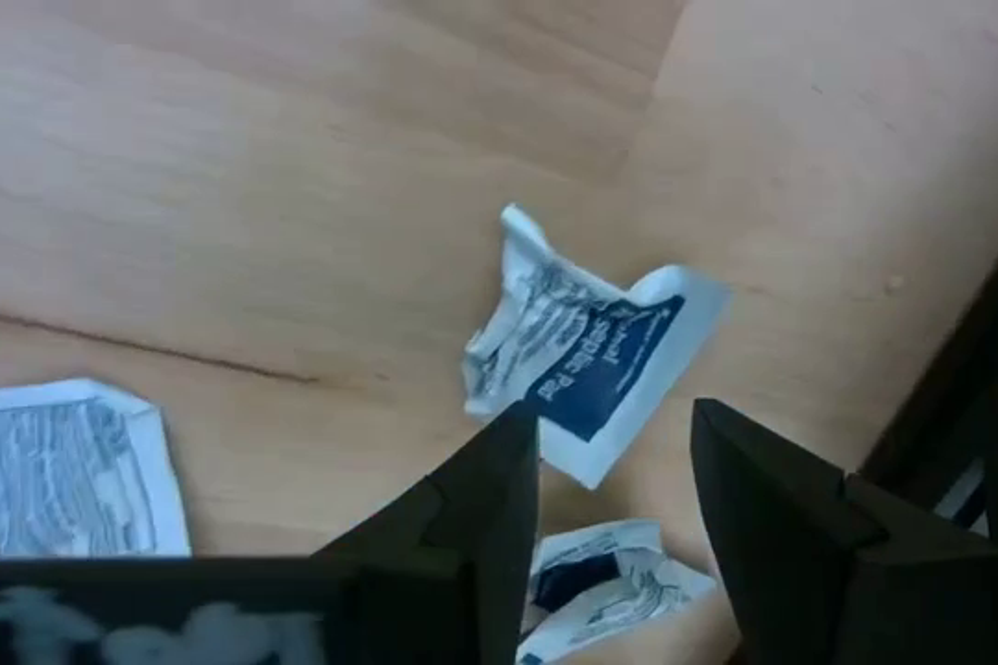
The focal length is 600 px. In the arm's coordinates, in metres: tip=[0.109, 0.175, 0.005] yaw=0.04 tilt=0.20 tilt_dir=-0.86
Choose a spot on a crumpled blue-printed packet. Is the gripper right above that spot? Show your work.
Crumpled blue-printed packet: at (584, 361)
Going straight down, the gripper lands at: (619, 390)
Offset right in the image: about -0.007 m
Offset up in the image: about 0.008 m
Image right, in the arm's axes = (cos(yaw), sin(yaw)) = (cos(0.04), sin(0.04)) = (0.999, 0.040)
Image up, in the arm's axes = (-sin(yaw), cos(yaw)) = (-0.040, 0.999)
Move = offset right * image right + offset up * image up = -0.007 * (0.999, 0.040) + 0.008 * (-0.040, 0.999) = (-0.007, 0.008) m
New position = tip + move = (0.109, 0.175) + (-0.007, 0.008) = (0.102, 0.183) m
Distance to move = sqrt((-0.007)^2 + 0.008^2) = 0.011 m
Lined up (within 0.02 m)? 0.011 < 0.02, so yes
